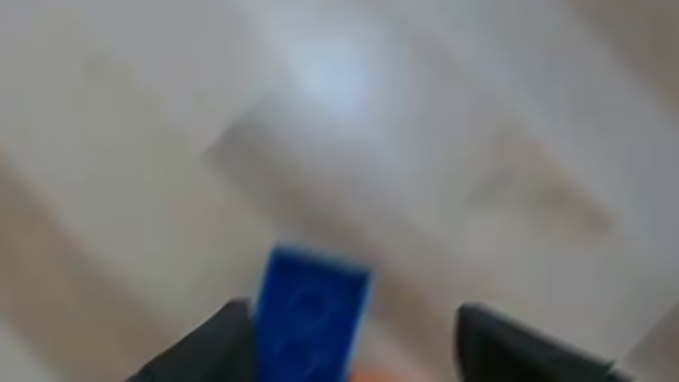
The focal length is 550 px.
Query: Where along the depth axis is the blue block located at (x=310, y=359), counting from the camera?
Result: 6.3 in
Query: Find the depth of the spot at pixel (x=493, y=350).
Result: 3.4 in
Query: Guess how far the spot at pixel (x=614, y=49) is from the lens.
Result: 8.1 in
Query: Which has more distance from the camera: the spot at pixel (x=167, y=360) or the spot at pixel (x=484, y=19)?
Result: the spot at pixel (x=484, y=19)
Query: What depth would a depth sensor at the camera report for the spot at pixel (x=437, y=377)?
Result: 7.4 in
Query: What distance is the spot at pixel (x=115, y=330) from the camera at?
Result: 7.0 in
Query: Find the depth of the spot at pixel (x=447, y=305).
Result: 7.5 in
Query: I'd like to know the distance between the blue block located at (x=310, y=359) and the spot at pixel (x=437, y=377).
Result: 2.1 in
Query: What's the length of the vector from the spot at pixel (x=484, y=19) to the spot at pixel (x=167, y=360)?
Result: 6.8 in
